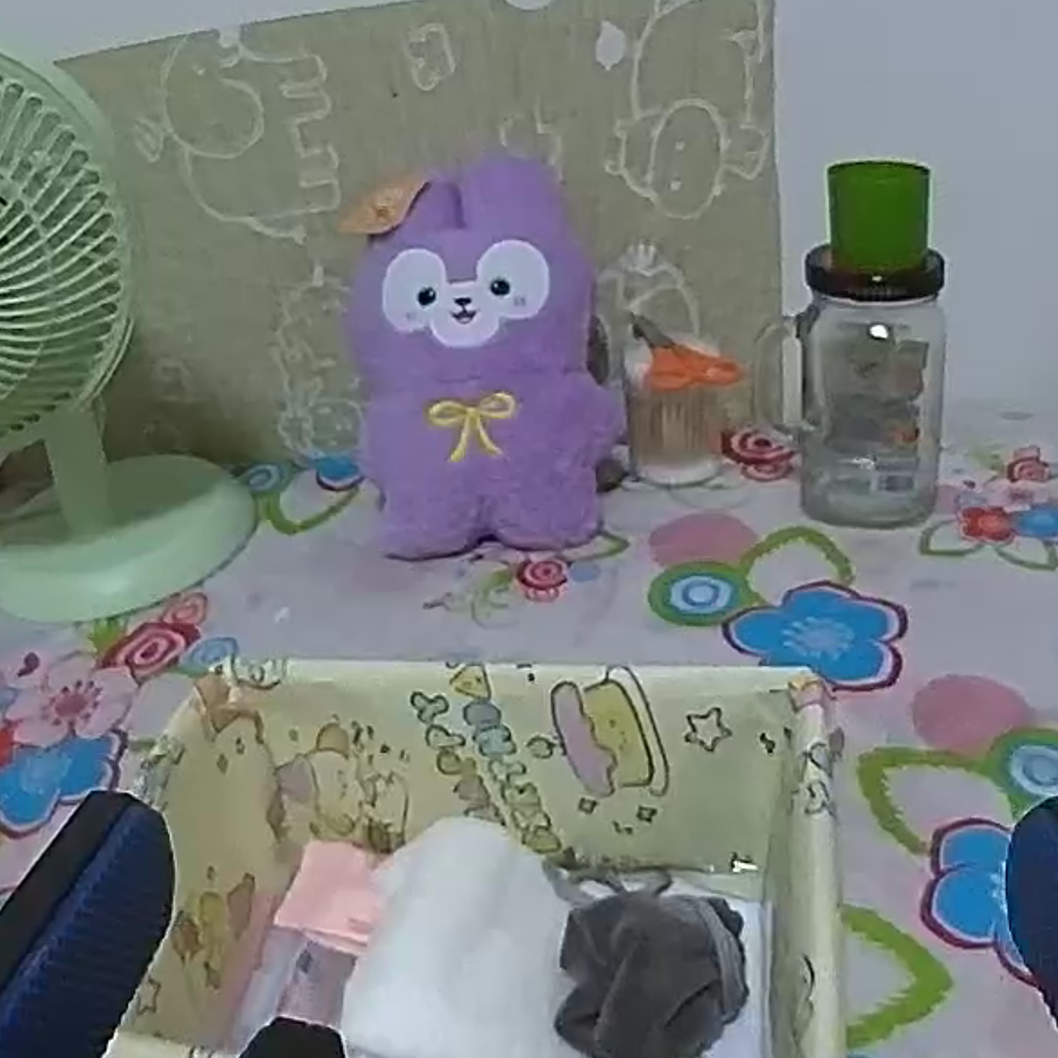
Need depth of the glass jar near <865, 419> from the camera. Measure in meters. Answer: Somewhere near 0.541 meters.
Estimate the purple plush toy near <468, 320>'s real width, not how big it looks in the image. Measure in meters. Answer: About 0.122 meters.
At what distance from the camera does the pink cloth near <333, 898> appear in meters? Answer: Approximately 0.331 meters.
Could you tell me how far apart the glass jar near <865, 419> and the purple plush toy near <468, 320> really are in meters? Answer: The distance is about 0.207 meters.
